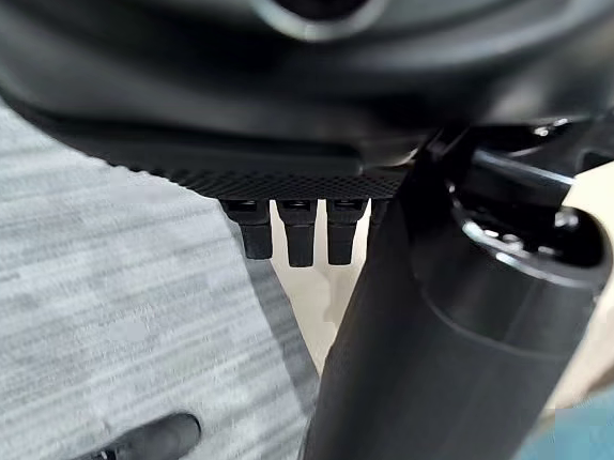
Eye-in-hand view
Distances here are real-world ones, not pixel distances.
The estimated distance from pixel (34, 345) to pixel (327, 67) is 697 mm.
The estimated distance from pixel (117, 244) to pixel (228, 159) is 651 mm.
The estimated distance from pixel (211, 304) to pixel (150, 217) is 205 mm.
